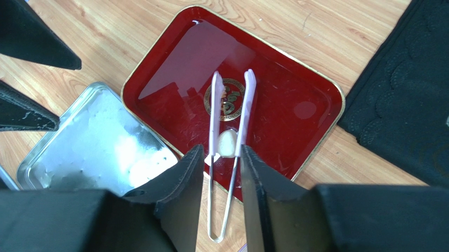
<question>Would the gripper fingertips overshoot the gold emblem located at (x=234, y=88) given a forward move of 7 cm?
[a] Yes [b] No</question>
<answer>[b]</answer>
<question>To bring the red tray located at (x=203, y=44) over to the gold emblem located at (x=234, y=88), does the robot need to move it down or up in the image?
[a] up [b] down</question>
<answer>[b]</answer>
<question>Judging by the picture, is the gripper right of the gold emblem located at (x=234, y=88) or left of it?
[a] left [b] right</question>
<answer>[a]</answer>
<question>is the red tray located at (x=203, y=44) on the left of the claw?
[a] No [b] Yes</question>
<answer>[b]</answer>
